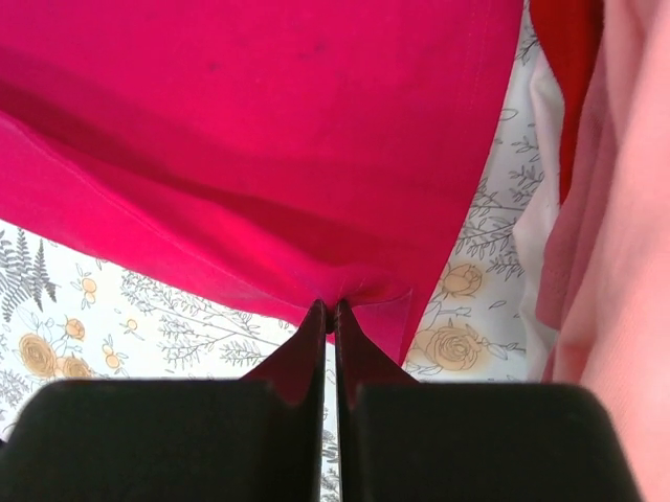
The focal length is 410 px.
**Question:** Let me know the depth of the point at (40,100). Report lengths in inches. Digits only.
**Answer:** 10.1

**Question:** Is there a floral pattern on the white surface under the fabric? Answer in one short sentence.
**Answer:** Yes, the white surface has a pattern of flowers and leaves.

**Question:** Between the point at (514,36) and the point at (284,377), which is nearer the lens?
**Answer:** point at (284,377)

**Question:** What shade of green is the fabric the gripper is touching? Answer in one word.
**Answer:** Pink, not green.

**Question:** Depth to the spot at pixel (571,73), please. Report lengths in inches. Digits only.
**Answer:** 5.4

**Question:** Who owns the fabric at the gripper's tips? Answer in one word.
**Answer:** Unknown

